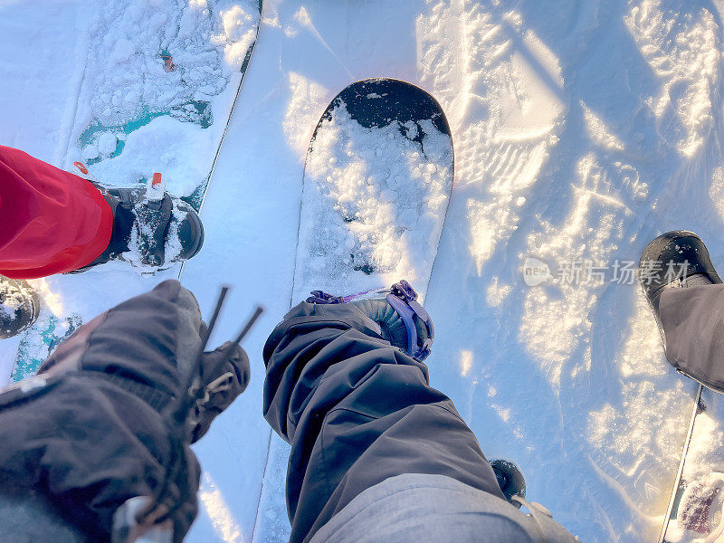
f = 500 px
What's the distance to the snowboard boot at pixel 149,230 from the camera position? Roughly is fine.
About 37 inches

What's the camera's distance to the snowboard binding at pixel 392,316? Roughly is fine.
About 37 inches

